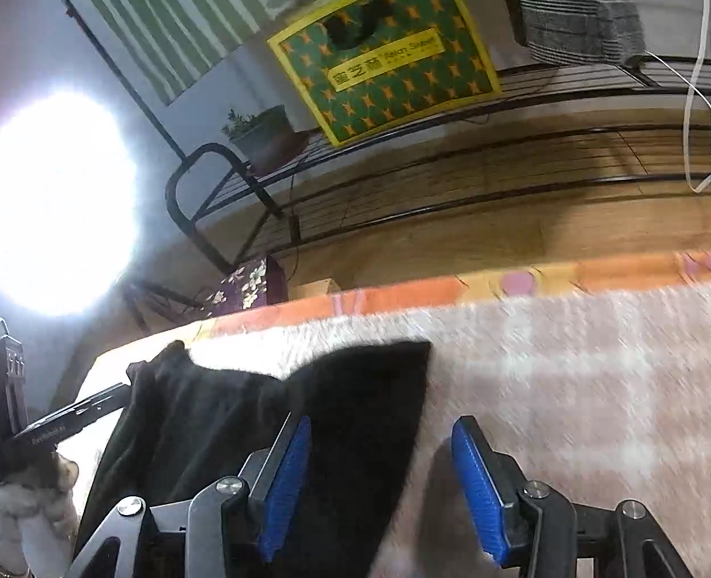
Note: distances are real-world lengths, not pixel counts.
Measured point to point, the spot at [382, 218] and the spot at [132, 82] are 777 millimeters apart.
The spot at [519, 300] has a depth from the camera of 132 millimeters.
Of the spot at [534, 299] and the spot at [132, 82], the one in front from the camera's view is the spot at [534, 299].
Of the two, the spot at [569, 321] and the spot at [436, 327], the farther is the spot at [436, 327].
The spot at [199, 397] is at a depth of 202 millimeters.
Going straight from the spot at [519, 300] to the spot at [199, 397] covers 194 millimeters.
